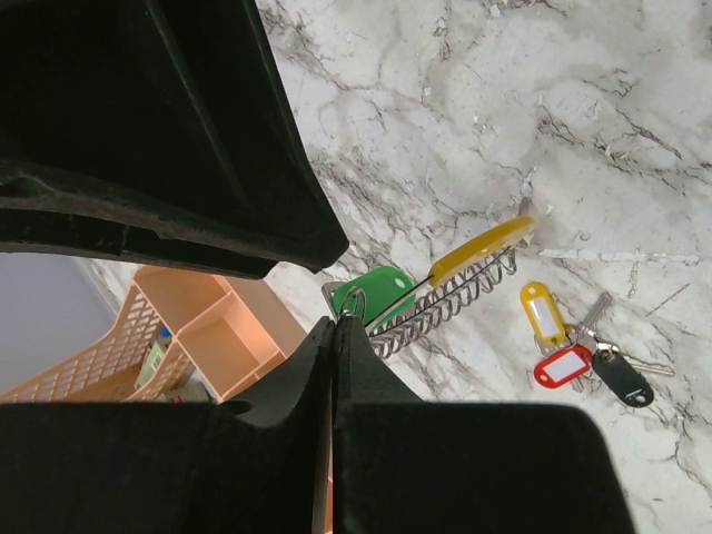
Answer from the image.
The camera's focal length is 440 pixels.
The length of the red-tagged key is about 4.7 cm.
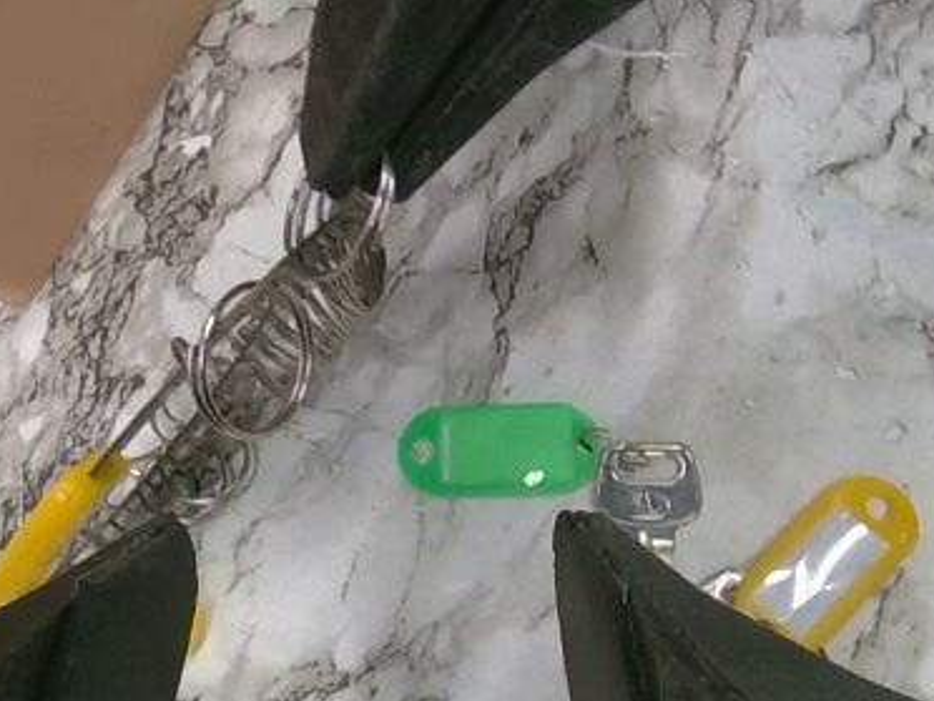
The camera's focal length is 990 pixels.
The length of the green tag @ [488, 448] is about 4.8 cm.
